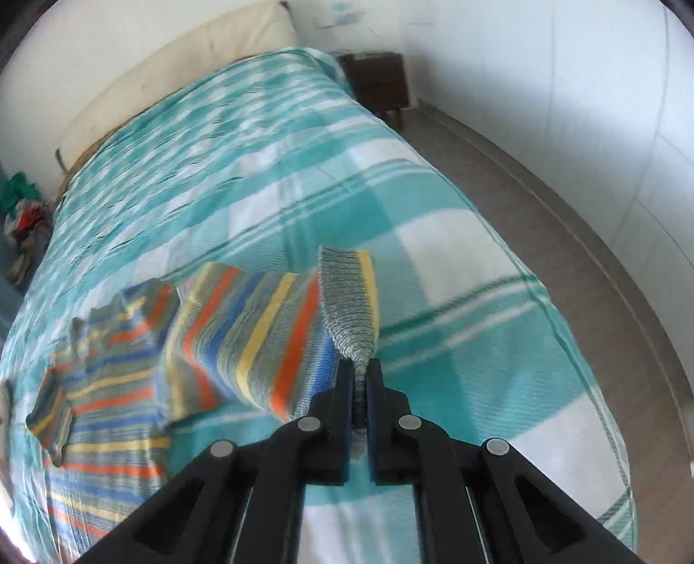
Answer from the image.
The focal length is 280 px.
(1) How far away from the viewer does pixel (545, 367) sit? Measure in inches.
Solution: 5.4 in
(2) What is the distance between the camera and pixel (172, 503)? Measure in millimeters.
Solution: 42 mm
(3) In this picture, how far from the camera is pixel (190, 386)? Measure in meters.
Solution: 0.190 m
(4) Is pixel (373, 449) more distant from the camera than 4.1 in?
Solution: No
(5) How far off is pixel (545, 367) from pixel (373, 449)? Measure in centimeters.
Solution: 13.6 cm
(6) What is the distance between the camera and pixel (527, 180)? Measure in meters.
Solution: 0.908 m
